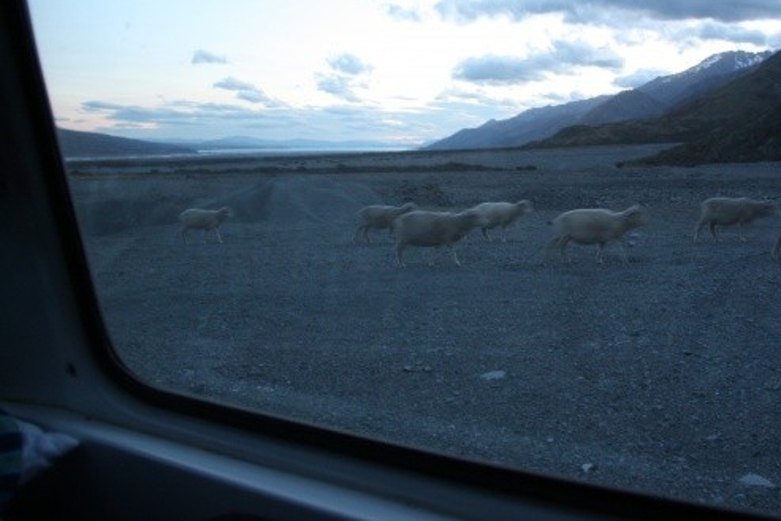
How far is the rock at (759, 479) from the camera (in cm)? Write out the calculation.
Endpoints: (739, 481), (775, 484)
True size ≈ 10.2 cm
Size in pixels = √((775 − 739)² + (484 − 481)²) = 36 px
Focal length ≈ 780 px
Distance = focal length × true size / size in pixels = 780 × 10.2 / 36 = 221.0 cm
